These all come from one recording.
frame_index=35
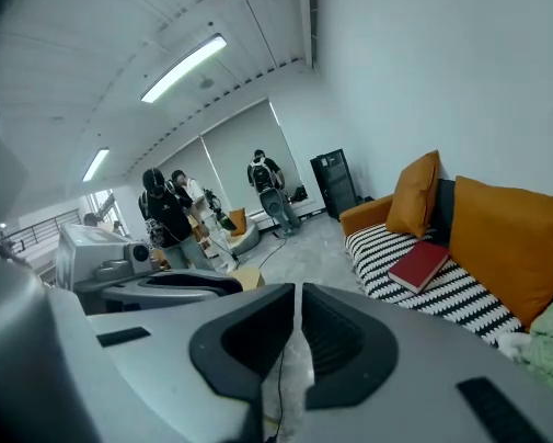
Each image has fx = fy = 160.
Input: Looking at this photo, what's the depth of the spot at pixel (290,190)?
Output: 3.32m
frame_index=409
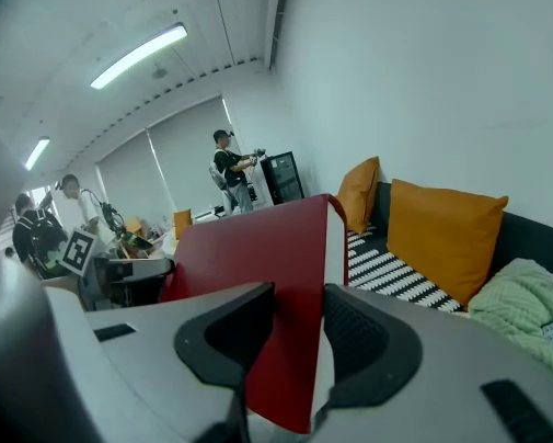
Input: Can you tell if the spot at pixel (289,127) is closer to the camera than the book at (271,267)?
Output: no
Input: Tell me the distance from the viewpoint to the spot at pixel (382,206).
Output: 0.91m
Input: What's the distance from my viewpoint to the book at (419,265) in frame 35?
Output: 0.56m
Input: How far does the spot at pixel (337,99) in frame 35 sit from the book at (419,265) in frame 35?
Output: 2.57m
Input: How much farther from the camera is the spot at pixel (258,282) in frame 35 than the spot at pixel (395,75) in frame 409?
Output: 0.61m
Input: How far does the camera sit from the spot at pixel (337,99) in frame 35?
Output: 2.03m
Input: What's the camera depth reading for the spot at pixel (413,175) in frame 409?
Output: 0.68m
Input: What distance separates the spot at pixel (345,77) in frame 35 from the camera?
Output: 1.40m
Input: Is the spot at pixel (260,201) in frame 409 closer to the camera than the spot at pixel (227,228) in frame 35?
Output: no
